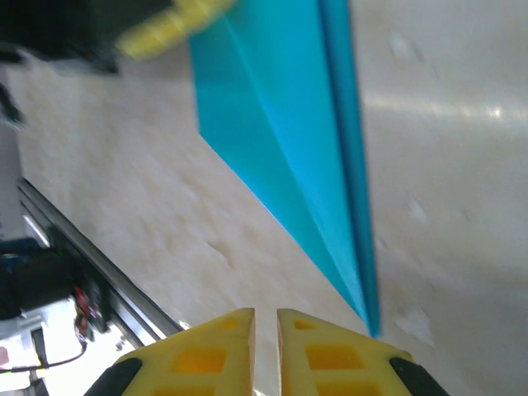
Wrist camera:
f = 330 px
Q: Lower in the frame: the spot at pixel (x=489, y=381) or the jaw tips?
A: the spot at pixel (x=489, y=381)
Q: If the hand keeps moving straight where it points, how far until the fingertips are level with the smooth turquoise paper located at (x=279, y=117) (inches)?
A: around 3.0 inches
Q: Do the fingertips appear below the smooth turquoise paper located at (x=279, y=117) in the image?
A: yes
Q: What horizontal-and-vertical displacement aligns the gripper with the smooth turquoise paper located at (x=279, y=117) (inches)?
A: right 0.2 inches, then up 1.7 inches
